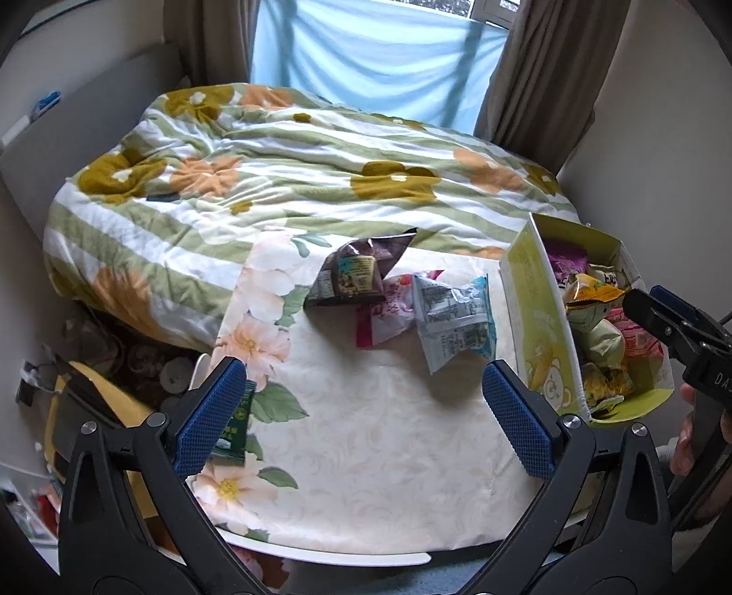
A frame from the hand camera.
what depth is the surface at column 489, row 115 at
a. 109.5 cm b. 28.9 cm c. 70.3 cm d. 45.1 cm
a
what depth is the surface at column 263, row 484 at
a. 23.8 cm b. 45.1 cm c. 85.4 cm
a
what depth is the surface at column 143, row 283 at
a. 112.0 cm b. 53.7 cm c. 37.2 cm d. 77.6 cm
b
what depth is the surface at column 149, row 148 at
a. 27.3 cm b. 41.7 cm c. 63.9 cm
c
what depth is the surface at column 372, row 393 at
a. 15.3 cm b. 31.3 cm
b
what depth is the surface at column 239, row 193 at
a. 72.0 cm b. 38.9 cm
a
